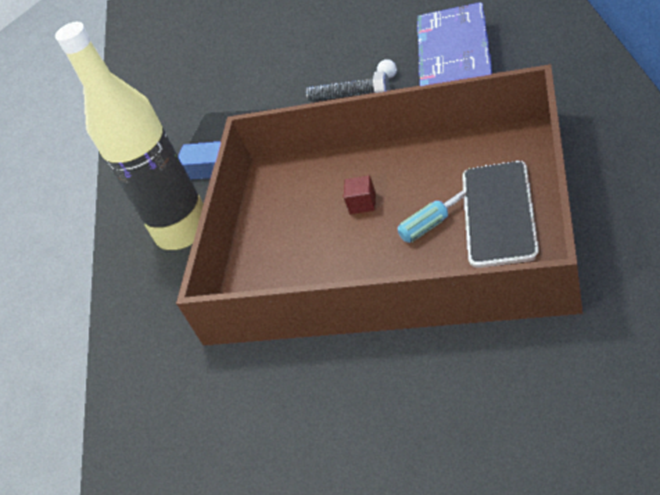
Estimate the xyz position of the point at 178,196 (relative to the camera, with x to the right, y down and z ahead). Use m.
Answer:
(-0.179, -0.061, 1.015)

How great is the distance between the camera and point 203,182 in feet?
3.733

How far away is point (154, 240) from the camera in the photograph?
1077mm

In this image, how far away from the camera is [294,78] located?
1240 mm

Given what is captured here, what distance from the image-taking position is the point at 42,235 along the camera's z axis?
2.624m

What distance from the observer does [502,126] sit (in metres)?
1.045

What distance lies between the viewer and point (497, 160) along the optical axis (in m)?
1.010

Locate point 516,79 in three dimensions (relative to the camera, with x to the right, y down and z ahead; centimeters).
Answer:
(21.6, -19.4, 99.7)

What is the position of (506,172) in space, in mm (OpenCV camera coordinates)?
(201, -85, 980)

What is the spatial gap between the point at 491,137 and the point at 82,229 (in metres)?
1.815

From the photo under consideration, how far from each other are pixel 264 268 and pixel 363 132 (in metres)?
0.222

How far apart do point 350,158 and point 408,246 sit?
0.584 ft

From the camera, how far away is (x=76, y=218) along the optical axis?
8.634 ft

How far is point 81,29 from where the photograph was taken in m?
0.871

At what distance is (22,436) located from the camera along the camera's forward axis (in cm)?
211.2

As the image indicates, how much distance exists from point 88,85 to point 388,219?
0.365 meters
